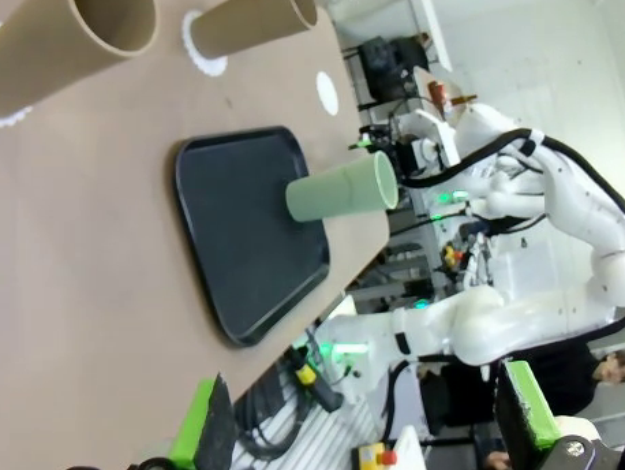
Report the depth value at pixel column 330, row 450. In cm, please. About 105.1cm.
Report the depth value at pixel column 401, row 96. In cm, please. About 320.3cm.
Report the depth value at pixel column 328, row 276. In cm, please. About 86.8cm.
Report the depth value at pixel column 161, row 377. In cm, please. About 47.4cm.
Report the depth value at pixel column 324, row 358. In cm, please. About 107.7cm.
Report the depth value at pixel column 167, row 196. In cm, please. About 53.4cm.
